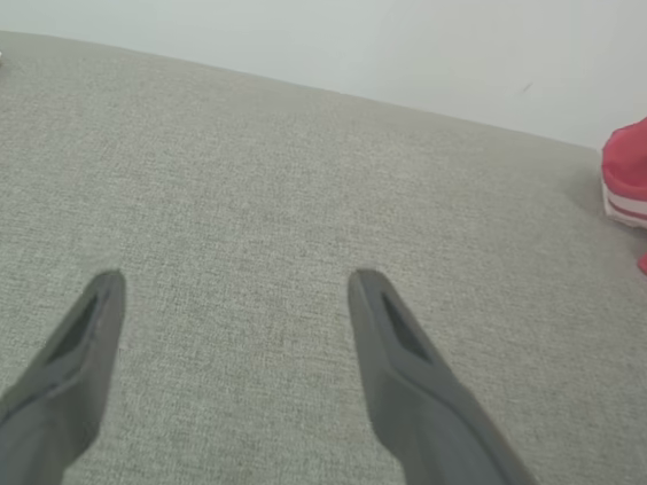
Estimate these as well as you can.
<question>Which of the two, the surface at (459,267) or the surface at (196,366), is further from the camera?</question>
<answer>The surface at (459,267)</answer>
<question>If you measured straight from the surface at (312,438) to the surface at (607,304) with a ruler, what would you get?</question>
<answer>Approximately 0.176 m</answer>
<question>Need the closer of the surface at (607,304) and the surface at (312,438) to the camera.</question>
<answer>The surface at (312,438)</answer>
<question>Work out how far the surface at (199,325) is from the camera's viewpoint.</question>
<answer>Approximately 0.219 m</answer>
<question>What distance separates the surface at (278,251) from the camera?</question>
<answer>Approximately 0.264 m</answer>
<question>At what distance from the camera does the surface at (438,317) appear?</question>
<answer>Approximately 0.256 m</answer>
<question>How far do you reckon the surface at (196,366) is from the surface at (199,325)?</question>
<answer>Approximately 0.020 m</answer>
